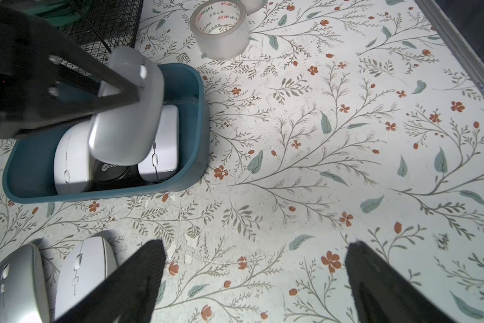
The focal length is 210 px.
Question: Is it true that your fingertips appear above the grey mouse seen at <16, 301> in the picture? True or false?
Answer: True.

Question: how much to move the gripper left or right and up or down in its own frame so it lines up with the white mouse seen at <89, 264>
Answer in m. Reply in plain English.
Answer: Move the gripper 0.190 m to the left and 0.139 m down.

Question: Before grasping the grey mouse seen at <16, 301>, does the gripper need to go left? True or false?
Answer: true

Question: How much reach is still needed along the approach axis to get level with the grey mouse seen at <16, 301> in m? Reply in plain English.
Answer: Roughly 0.062 m.

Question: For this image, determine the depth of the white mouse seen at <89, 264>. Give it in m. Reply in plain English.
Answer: It's 0.234 m away.

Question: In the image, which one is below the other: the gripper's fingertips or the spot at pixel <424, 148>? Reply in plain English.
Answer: The gripper's fingertips appear below the spot at pixel <424, 148> in the image.

